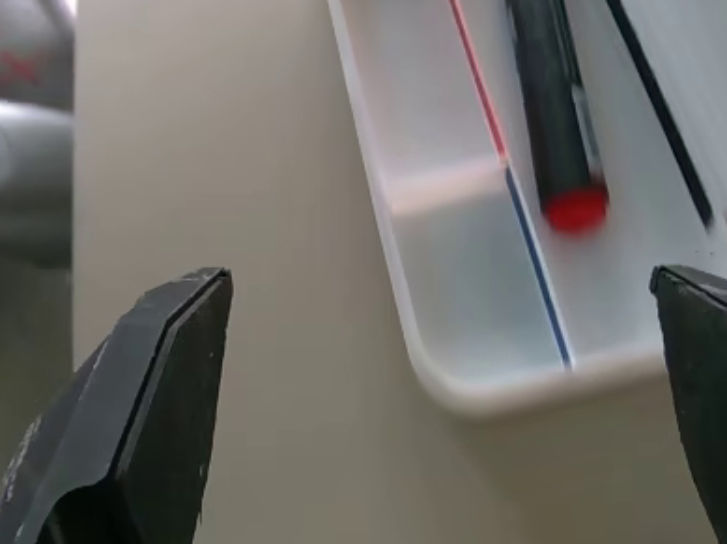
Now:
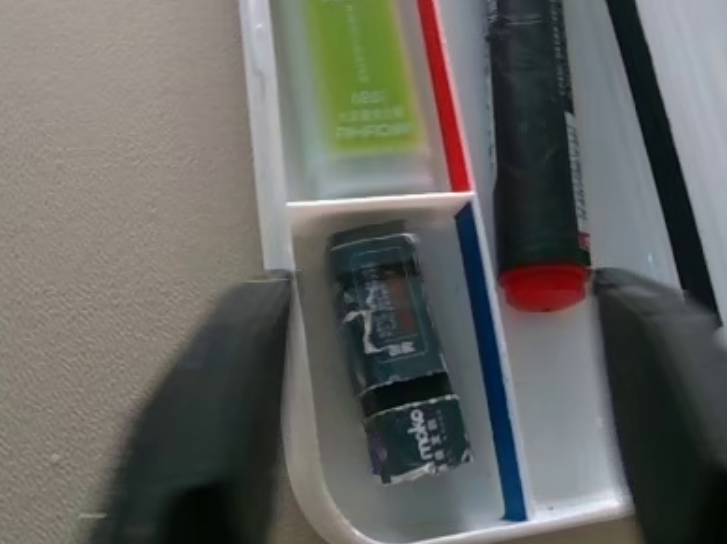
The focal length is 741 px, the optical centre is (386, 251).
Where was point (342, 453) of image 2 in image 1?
[442, 342]
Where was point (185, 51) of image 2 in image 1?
[314, 104]
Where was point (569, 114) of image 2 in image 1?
[576, 88]
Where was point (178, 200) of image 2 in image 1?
[319, 198]
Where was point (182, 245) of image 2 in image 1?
[324, 225]
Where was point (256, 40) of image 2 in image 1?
[354, 85]
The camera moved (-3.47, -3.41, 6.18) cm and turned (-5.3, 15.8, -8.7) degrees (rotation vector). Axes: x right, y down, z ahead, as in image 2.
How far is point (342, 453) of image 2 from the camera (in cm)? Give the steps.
In image 1: (442, 342)
Lens distortion: small
With the camera's turn undone = (442, 342) rotated by (5.3, -15.8, 8.7) degrees = (227, 266)
Shift in y = 266 - 453 = -187 px
Pixels from centre = 266 - 251 = 15 px
Depth = (focal length × move down - pixels from centre × move ahead) / shift = (741 × (-3.41) - 15 × 6.18) / (-187) = (-2526.81 - 92.7) / (-187) = -2619.51 / (-187) = 14.0 cm
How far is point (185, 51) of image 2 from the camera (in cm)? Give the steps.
In image 1: (314, 104)
Lens distortion: small
With the camera's turn undone = (314, 104) rotated by (5.3, -15.8, 8.7) degrees = (124, -8)
Shift in x = 124 - 185 = -61 px
Pixels from centre = 124 - 386 = -262 px
Depth = (focal length × move right - pixels from centre × move ahead) / shift = (741 × (-3.47) - (-262) × 6.18) / (-61) = (-2571.27 - (-1619.16)) / (-61) = -952.11 / (-61) = 15.6 cm
